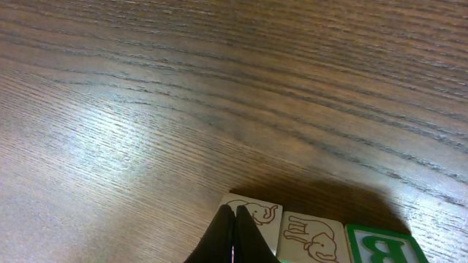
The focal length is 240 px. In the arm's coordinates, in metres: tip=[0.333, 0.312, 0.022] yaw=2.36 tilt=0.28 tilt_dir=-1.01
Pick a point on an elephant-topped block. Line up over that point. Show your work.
Elephant-topped block: at (312, 238)
Spot straight below the gripper: (247, 178)
Error right in the image ~ 0.033 m
Error up in the image ~ -0.016 m
Image right, in the arm's axes = (cos(yaw), sin(yaw)) = (cos(2.36), sin(2.36)) = (-0.710, 0.704)
Image up, in the arm's axes = (-sin(yaw), cos(yaw)) = (-0.704, -0.710)
Move = error right * image right + error up * image up = 0.033 * (-0.710, 0.704) + (-0.016) * (-0.704, -0.710) = (-0.012, 0.035) m
New position = tip + move = (0.333, 0.312) + (-0.012, 0.035) = (0.321, 0.347) m
Length of the move = sqrt((-0.012)**2 + 0.035**2) = 0.037 m
Lined up before moving (within 0.02 m)? 0.037 >= 0.02, so no
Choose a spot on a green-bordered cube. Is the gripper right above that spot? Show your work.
Green-bordered cube: at (377, 245)
Spot straight below the gripper: (247, 178)
Error right in the image ~ 0.060 m
Error up in the image ~ -0.016 m
Image right, in the arm's axes = (cos(yaw), sin(yaw)) = (cos(2.36), sin(2.36)) = (-0.710, 0.704)
Image up, in the arm's axes = (-sin(yaw), cos(yaw)) = (-0.704, -0.710)
Move = error right * image right + error up * image up = 0.060 * (-0.710, 0.704) + (-0.016) * (-0.704, -0.710) = (-0.031, 0.054) m
New position = tip + move = (0.333, 0.312) + (-0.031, 0.054) = (0.302, 0.366) m
Length of the move = sqrt((-0.031)**2 + 0.054**2) = 0.062 m
Lined up (within 0.02 m)? 0.062 >= 0.02, so no
